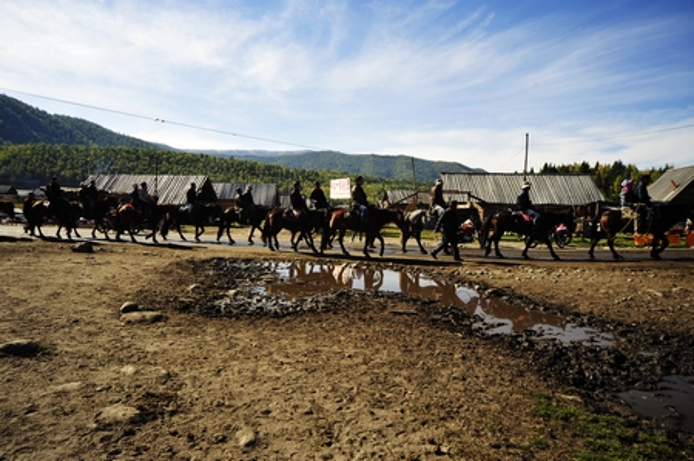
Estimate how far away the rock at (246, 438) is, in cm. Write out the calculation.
Edges: (236, 437), (256, 437)
Physical span ≈ 17.4 cm
Span in the image = 256 - 236 = 20 px
Focal length ≈ 380 px
Distance = focal length * physical span / span in the image = 380 * 17.4 / 20 = 330.6 cm
